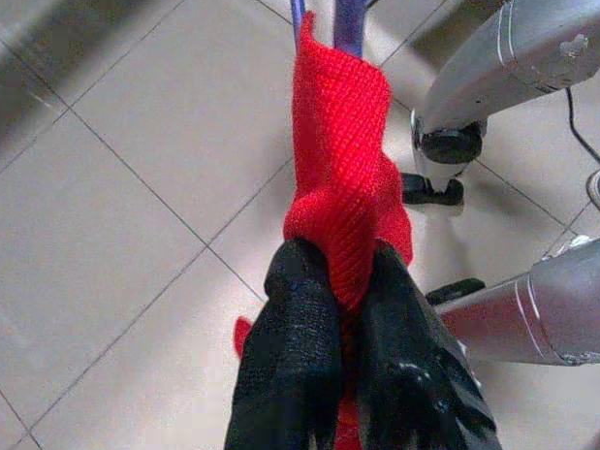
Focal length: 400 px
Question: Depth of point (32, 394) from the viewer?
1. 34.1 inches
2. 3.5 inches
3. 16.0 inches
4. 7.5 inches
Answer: 1.

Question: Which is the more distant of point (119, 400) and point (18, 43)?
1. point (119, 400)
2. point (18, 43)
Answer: 2.

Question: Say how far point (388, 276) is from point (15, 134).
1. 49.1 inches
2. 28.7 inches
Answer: 1.

